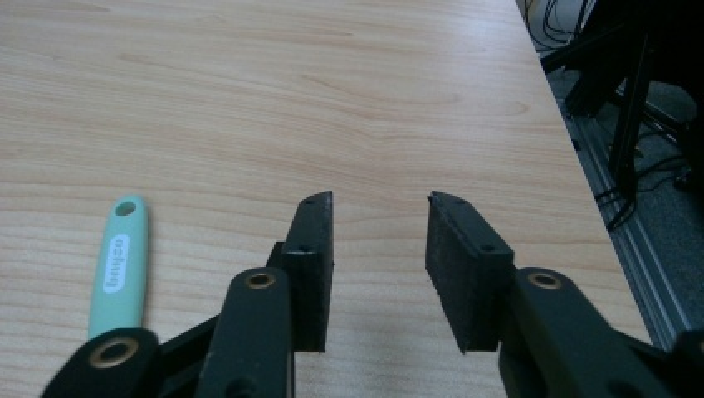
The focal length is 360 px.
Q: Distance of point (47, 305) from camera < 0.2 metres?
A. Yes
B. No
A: A. Yes
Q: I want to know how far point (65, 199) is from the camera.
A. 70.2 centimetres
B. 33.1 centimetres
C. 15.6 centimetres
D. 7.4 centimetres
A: C. 15.6 centimetres
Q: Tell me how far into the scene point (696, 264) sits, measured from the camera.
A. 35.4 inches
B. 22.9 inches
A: A. 35.4 inches
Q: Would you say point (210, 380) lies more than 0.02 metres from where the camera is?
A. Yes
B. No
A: A. Yes
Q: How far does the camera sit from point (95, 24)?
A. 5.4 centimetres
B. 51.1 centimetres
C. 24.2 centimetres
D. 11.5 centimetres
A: C. 24.2 centimetres
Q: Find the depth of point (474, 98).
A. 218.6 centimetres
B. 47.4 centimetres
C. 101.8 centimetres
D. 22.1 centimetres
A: D. 22.1 centimetres
